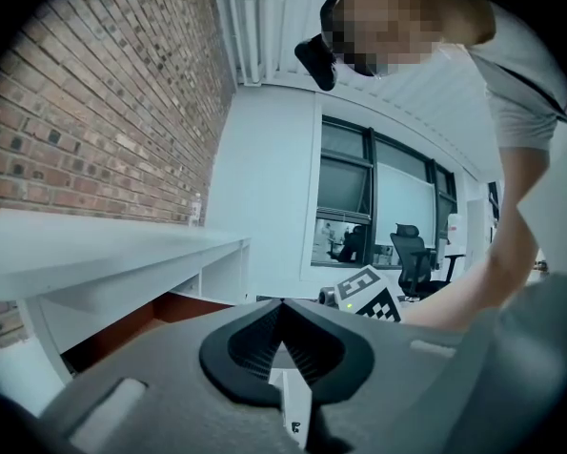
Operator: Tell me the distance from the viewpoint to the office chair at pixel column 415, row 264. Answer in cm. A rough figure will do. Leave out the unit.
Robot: 119
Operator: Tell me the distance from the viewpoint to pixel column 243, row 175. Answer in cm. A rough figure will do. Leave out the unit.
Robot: 145
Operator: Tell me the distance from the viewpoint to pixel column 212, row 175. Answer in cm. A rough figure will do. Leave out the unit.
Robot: 142
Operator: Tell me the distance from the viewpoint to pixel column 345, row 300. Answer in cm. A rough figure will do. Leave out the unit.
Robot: 14
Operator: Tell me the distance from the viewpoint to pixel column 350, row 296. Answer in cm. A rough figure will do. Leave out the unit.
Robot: 14
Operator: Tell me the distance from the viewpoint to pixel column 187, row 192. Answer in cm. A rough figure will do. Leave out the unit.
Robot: 102
